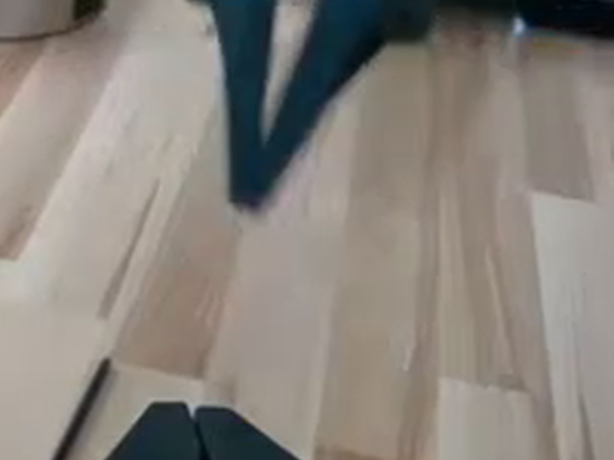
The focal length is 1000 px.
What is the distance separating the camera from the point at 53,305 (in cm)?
40.0

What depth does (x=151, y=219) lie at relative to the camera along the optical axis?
1.506ft

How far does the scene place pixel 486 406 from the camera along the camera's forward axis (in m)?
0.402

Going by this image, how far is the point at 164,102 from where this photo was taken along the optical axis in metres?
0.544

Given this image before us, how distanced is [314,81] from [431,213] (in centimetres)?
24.6

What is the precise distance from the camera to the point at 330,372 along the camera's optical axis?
40.1cm

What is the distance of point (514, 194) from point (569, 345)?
0.108m

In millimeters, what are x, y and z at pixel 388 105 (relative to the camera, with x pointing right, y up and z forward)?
(42, 68, 579)

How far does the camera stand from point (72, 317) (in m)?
0.396

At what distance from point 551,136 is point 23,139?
0.934ft

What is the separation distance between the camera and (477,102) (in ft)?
1.962

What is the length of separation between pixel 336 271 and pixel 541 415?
0.105 meters

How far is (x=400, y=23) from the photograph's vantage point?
0.291 meters

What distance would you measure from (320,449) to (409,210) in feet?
0.548

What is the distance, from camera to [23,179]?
465 millimetres

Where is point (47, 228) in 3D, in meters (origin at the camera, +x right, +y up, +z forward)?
(-0.117, 0.001, 0.439)

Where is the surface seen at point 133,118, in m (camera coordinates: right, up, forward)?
(-0.092, 0.059, 0.525)
